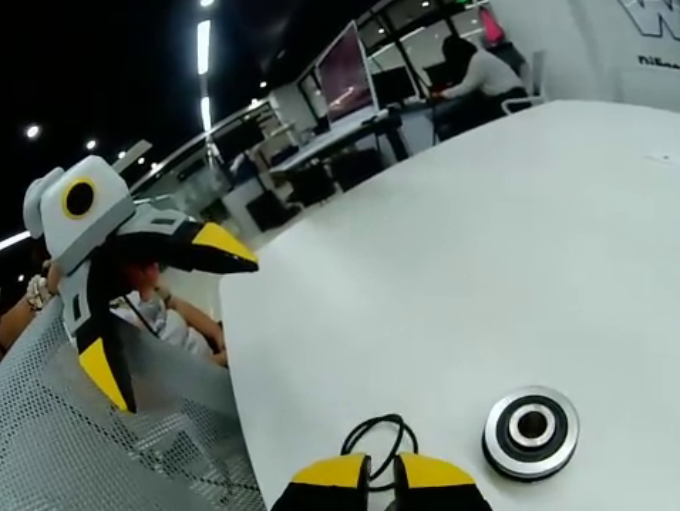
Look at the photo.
- Which object lies further away from the lens, pixel (514, 191) or pixel (549, 144)?
- pixel (549, 144)
- Please report the distance between the lens and pixel (366, 227). Report lengths in mm.
- 386 mm
- Tell me the distance between the camera and pixel (555, 276). Report lengths in mm.
- 169 mm
